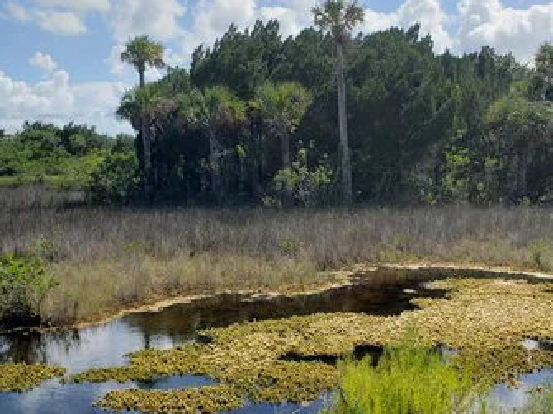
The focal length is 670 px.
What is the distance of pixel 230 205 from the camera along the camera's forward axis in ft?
91.9

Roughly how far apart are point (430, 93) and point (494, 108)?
121 inches

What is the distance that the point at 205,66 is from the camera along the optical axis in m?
32.9

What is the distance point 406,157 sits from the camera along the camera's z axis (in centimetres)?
2887

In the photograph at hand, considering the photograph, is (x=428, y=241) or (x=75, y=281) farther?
(x=428, y=241)

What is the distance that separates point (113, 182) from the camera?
31.9 meters

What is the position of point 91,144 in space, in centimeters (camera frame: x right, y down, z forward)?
(-1413, -487, 5323)

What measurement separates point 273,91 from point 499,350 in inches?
757

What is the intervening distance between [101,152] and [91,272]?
33.7 metres

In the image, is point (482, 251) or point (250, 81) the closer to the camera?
point (482, 251)

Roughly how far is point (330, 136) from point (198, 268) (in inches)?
628

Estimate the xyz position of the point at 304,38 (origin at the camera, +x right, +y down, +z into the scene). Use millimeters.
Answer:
(1382, -8252, 32763)

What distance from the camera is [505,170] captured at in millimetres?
30439

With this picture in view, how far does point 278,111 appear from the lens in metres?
27.0

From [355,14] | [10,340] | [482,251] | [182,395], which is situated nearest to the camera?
[182,395]

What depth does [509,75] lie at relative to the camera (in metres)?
39.0

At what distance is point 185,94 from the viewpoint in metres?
29.6

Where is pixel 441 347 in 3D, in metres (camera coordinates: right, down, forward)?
(2.30, 1.95, 9.31)

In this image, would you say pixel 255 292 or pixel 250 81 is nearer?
pixel 255 292

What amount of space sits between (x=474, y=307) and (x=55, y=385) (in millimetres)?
6886

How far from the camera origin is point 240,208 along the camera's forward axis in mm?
25748

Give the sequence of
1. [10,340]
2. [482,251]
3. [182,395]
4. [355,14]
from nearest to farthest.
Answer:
[182,395] < [10,340] < [482,251] < [355,14]

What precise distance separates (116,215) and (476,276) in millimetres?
13327
